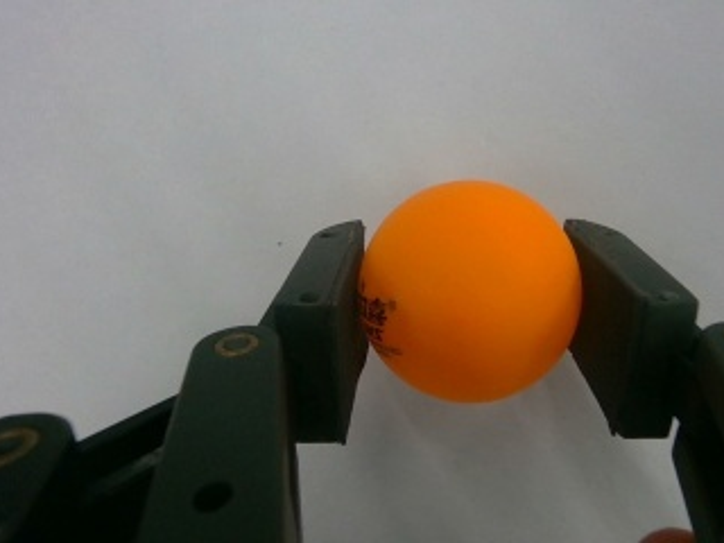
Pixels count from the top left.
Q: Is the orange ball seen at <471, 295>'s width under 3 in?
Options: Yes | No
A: Yes
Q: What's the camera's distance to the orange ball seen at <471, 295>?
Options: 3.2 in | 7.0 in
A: 3.2 in
